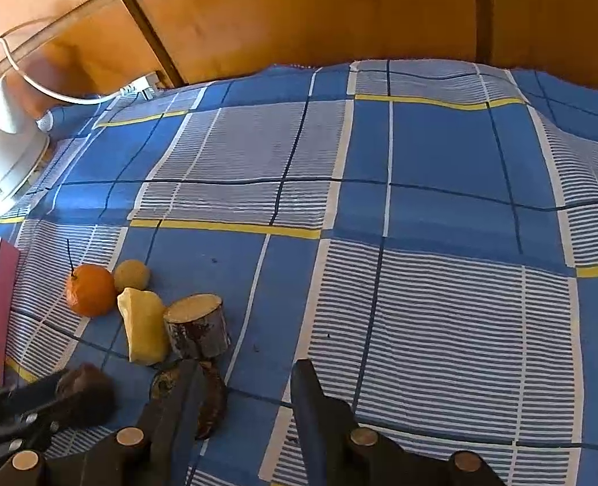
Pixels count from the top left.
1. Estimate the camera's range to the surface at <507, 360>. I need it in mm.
around 164 mm
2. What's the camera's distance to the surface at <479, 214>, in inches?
around 8.5 in
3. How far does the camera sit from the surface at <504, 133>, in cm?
around 24.6 cm
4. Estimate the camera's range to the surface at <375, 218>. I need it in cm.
around 23.1 cm
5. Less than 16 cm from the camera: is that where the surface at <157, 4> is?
no
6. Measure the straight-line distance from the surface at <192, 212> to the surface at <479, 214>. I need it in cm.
around 21.3 cm
